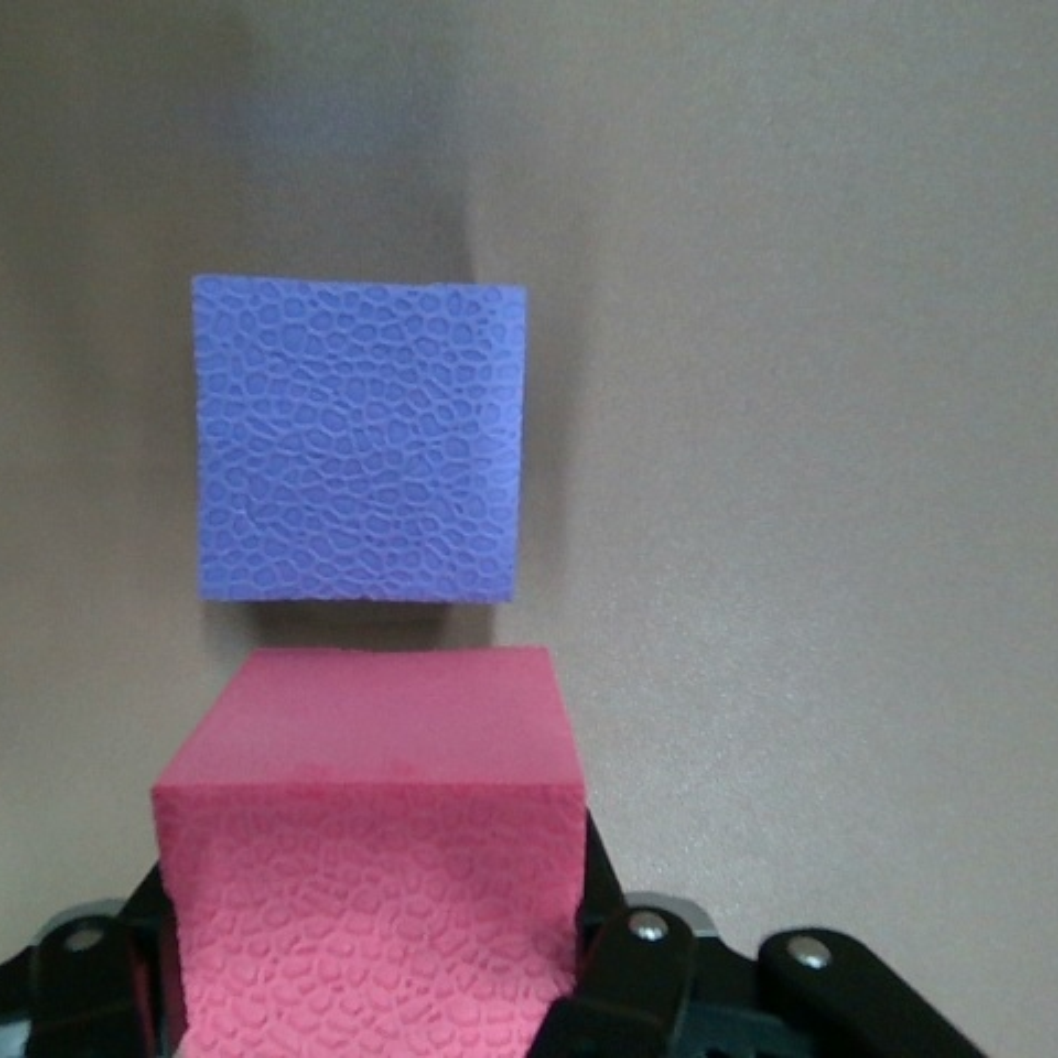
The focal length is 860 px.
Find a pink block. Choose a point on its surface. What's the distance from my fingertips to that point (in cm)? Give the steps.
Where the fingertips would meet: at (391, 843), depth ≈ 16.4 cm
Pink block: at (371, 814), depth ≈ 11.3 cm
Forward = object depth - fingertip depth = 11.3 - 16.4 = -5.1 cm
Right of the fingertips ≈ 0.1 cm
Down from the fingertips ≈ -2.2 cm
Distance = sqrt(forward^2 + right^2 + down^2) = sqrt((-5.1)^2 + 0.1^2 + (-2.2)^2) = 5.6 cm
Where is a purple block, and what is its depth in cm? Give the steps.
Position in the image: (358, 402)
Edges: (199, 437), (519, 441)
Apparent size = sqrt((519 - 199)^2 + (441 - 437)^2) = 320 px
Real size ≈ 5.7 cm
Depth = focal length * real size / apparent size = 860 * 5.7 / 320 = 15.3 cm
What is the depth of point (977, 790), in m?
0.23
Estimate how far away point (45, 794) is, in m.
0.24
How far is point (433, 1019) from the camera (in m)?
0.12
